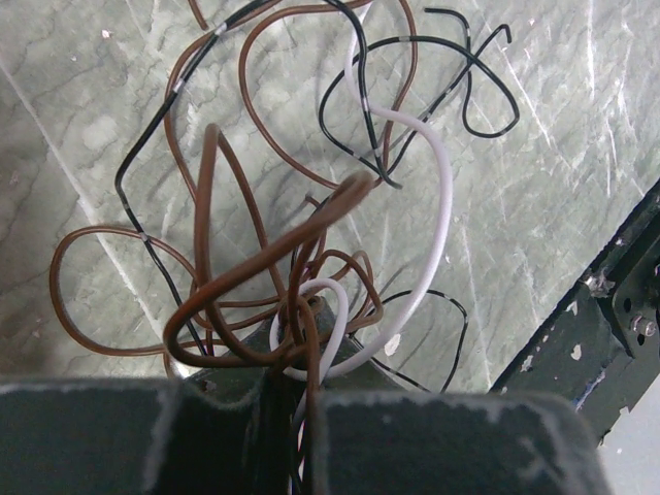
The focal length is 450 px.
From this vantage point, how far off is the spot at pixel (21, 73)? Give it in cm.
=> 11.0
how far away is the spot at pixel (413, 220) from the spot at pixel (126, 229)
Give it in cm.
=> 10.5
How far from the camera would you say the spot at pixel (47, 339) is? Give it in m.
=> 0.127
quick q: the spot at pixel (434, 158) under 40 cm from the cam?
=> yes
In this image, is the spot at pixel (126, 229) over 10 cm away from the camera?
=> yes
